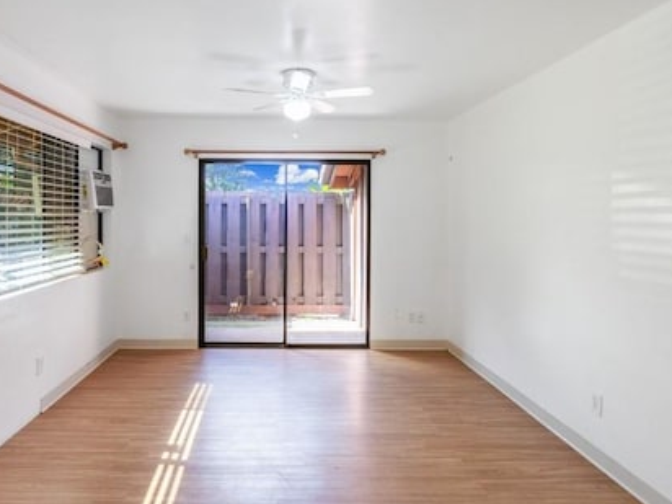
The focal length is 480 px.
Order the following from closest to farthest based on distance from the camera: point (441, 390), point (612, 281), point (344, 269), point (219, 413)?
point (612, 281) < point (219, 413) < point (441, 390) < point (344, 269)

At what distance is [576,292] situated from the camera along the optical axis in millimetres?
3213

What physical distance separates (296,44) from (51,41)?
144 cm

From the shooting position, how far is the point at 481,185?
178 inches

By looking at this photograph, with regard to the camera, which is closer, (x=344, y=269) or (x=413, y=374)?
(x=413, y=374)

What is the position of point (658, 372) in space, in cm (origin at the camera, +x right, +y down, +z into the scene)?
(154, 57, 260)

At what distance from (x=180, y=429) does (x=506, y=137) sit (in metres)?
3.30

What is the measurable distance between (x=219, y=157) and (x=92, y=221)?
143 cm

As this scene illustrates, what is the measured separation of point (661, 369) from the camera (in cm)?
257

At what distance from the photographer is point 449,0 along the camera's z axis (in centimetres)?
227

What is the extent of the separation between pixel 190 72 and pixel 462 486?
304 centimetres

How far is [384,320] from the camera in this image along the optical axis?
212 inches

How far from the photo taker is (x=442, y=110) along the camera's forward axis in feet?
15.5

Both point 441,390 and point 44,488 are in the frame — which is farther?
point 441,390

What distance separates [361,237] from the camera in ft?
18.7

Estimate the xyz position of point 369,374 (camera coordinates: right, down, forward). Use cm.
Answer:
(28, 109, 454)

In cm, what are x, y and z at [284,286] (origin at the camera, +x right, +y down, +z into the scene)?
(-59, 37, 534)

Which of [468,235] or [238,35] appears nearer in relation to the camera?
[238,35]

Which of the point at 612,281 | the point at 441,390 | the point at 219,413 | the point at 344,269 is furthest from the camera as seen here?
the point at 344,269

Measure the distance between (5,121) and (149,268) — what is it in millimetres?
2400

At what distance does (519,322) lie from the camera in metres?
3.94

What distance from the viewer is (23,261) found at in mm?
3070

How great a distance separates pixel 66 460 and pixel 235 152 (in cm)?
321
